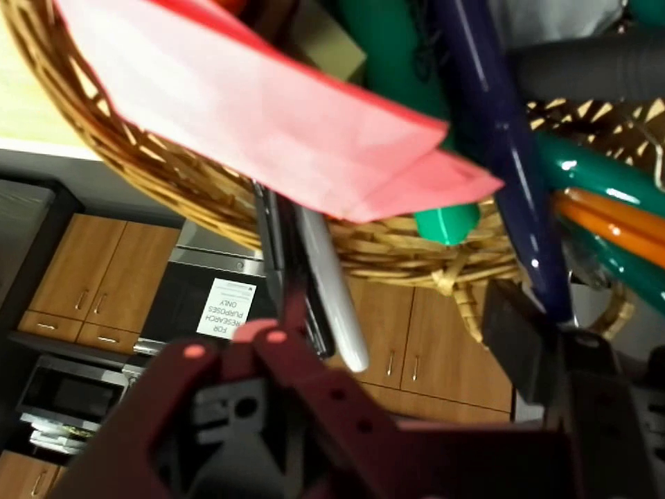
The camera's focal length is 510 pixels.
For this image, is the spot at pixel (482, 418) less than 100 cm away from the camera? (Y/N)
N
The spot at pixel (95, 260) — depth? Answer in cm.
255.9 cm
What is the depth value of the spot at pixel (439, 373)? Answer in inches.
85.5 in
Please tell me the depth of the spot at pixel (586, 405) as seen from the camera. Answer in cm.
9.4 cm
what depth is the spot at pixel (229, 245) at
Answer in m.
2.493 m
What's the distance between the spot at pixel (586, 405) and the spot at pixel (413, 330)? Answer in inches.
87.5 in
